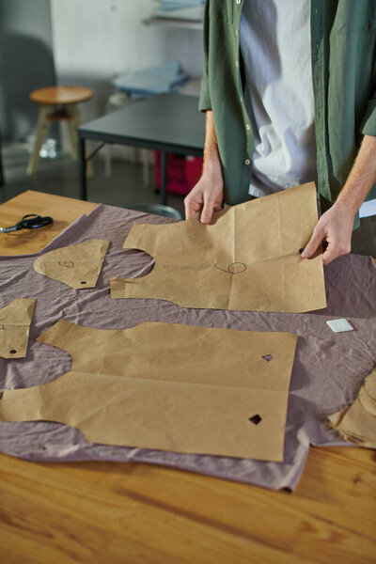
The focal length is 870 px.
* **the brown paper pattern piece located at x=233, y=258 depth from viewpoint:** 225cm.
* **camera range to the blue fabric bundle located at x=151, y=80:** 485cm.
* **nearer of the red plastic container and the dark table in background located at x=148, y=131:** The dark table in background.
